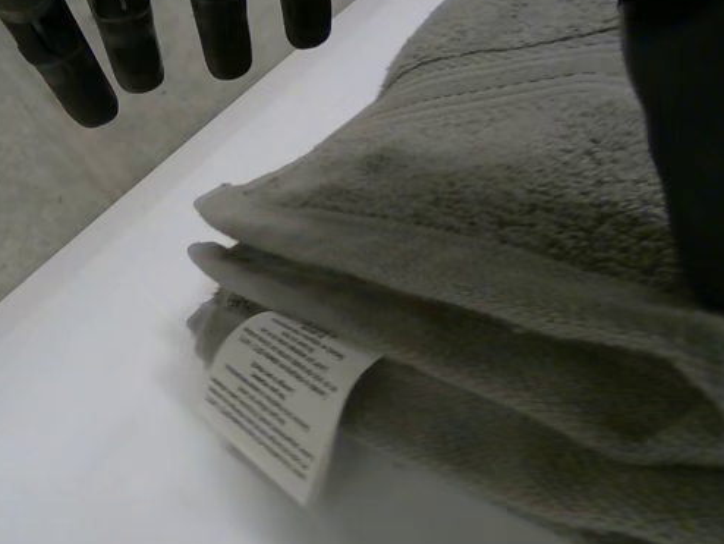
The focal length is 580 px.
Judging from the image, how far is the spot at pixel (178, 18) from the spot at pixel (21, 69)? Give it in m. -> 0.173 m
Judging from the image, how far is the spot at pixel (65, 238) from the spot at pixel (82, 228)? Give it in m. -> 0.020 m
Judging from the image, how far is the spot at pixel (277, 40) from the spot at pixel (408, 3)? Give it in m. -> 0.169 m
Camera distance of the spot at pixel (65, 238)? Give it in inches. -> 22.2 in
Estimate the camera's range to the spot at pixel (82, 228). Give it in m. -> 0.572 m
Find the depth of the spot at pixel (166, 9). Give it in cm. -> 60.0 cm
